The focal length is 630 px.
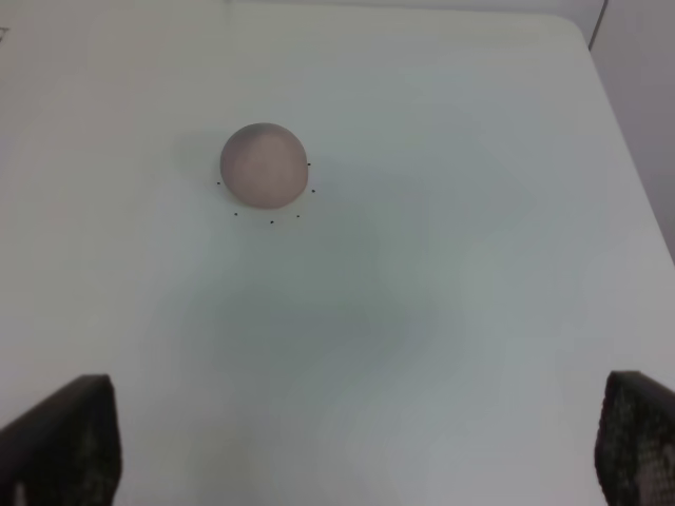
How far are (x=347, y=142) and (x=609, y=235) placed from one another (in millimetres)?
223

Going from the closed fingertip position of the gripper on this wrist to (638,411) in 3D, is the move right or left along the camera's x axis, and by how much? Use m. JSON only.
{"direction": "right", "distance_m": 0.046}

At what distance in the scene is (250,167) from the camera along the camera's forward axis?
45.8cm

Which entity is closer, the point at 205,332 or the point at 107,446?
the point at 107,446

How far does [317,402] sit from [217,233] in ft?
0.529

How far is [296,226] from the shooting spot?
0.491 metres

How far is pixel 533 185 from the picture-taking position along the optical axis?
51.6 cm

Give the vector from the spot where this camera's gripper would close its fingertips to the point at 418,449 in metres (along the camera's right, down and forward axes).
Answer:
(0.045, 0.084, 0.259)

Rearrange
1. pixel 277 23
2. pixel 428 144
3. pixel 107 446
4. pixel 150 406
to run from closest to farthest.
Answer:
1. pixel 107 446
2. pixel 150 406
3. pixel 428 144
4. pixel 277 23

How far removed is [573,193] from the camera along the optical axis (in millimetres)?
510

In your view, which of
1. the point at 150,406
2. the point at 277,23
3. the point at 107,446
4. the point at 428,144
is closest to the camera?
the point at 107,446

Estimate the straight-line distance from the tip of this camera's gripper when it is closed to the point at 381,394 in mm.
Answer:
288

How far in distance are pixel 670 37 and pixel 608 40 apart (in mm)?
66

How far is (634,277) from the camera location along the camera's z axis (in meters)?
0.457

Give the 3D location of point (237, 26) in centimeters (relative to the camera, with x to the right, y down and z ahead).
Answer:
(-10.1, -23.9, 66.5)

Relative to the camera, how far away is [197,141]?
0.553 meters

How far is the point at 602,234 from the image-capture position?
1.585ft

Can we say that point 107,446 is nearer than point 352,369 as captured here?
Yes

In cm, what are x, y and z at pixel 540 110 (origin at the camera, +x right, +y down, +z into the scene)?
(18.5, -13.2, 57.6)

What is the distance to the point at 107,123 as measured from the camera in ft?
1.869

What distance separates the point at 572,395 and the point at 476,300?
0.087m

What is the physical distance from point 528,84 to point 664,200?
262 millimetres

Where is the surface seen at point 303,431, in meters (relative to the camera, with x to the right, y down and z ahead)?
(-0.019, 0.106, 0.386)

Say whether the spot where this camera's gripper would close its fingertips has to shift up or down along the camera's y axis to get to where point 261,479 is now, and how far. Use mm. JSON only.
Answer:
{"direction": "down", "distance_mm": 97}

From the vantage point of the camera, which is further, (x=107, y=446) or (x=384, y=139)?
(x=384, y=139)

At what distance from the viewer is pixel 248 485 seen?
36.6cm
